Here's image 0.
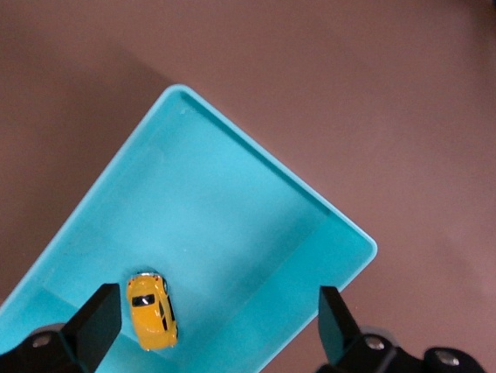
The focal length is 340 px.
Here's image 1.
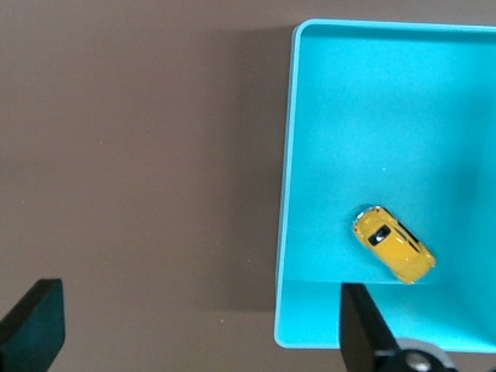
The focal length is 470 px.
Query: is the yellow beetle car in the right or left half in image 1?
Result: Right.
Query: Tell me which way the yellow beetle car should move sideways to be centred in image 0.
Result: Right.
